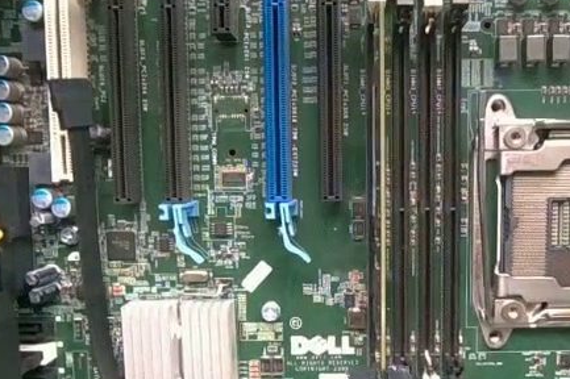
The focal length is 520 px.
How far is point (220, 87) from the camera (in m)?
0.209
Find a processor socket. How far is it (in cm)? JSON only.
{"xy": [565, 209], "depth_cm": 21.0}
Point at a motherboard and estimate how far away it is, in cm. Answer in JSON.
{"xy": [387, 149], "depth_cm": 20.7}
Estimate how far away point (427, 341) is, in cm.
21.3
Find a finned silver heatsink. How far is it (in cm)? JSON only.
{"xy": [179, 341], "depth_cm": 21.0}
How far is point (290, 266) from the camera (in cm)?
21.5
